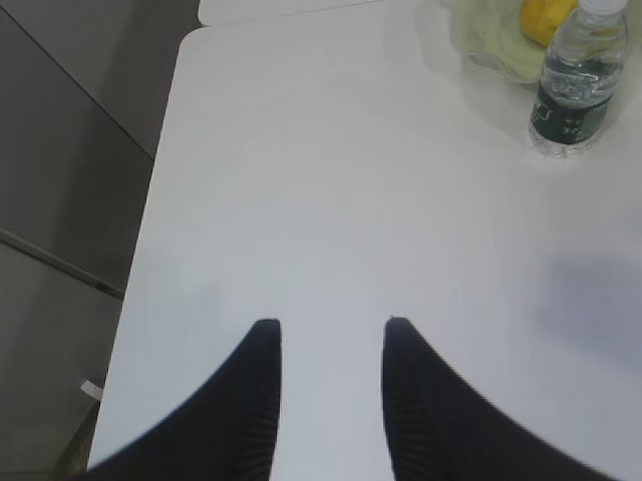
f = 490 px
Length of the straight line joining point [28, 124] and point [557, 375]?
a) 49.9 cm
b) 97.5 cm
b) 97.5 cm
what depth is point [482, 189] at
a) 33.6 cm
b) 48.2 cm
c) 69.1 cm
b) 48.2 cm
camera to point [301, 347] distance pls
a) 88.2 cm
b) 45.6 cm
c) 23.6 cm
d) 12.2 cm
b) 45.6 cm
